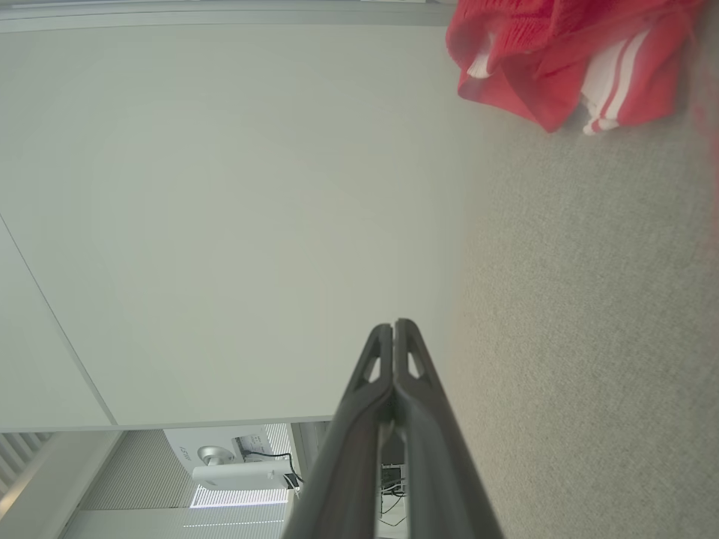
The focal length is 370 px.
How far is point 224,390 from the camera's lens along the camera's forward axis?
1.008m

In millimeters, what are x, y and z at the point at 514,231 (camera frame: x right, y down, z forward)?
(124, -30, 288)

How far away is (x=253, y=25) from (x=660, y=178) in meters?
0.719

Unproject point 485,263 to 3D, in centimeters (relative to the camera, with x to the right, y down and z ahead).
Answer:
(12.5, -0.6, 35.6)

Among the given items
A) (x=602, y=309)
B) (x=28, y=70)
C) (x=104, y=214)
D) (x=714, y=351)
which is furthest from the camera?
(x=104, y=214)

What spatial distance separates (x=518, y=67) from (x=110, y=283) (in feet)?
2.996

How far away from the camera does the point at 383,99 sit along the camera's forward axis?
0.725m

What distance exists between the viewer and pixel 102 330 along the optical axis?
89.6 cm

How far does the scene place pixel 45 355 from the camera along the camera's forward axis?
2.984 feet

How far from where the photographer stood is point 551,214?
0.762ft

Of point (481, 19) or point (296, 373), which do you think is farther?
point (296, 373)

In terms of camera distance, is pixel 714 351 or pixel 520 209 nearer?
pixel 714 351

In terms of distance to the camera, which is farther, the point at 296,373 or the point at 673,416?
the point at 296,373

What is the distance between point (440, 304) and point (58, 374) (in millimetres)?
950

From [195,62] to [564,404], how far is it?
771mm

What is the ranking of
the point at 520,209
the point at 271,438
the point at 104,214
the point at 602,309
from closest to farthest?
the point at 602,309, the point at 520,209, the point at 104,214, the point at 271,438

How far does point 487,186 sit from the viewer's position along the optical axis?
357 millimetres

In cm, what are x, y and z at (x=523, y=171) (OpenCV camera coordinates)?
(12.4, -7.4, 27.4)

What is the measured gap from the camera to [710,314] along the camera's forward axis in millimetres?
127

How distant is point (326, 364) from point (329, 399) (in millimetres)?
127

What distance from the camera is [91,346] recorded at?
2.956 feet

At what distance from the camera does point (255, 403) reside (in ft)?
3.417

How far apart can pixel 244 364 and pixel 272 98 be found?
63.9cm
